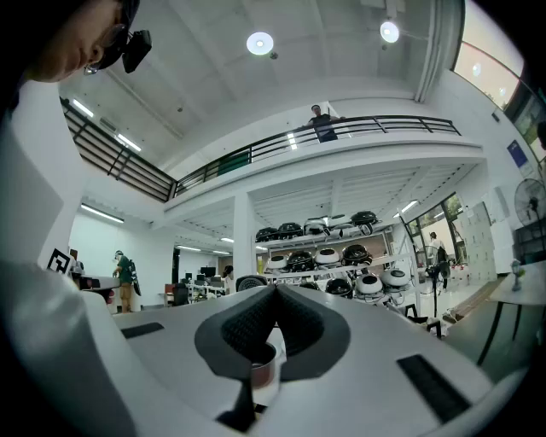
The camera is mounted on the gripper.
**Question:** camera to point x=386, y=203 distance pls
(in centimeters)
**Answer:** Approx. 319.8 cm.

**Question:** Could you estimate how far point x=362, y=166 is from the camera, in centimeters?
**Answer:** Approx. 150.5 cm.

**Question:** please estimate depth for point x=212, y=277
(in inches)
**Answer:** Approx. 214.1 in.

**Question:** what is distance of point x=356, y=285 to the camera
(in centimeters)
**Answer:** Approx. 139.4 cm.

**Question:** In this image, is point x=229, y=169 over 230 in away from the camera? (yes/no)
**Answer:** No.

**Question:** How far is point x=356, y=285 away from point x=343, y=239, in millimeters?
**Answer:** Approx. 774 mm.

